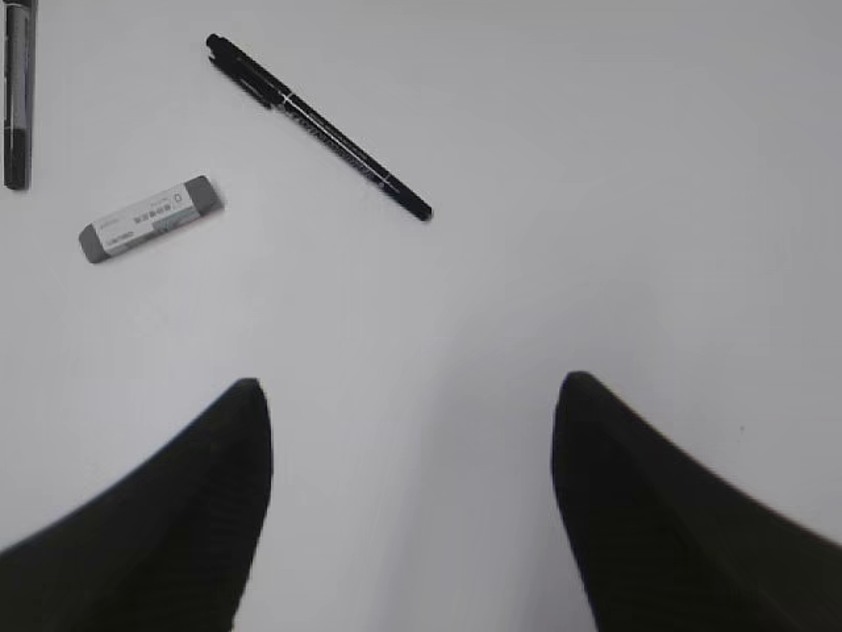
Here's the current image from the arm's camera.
### Fingertips: closer than 60 centimetres to the eraser? (Y/N)
Y

### how far do the fingers have to go forward to get to the black pen located at (253, 78)
around 23.3 centimetres

### Which way should I jog the tool to line it up with the black pen located at (253, 78), left or right?
left

### wrist view, fingers at the black pen located at (253, 78), up or down?
up

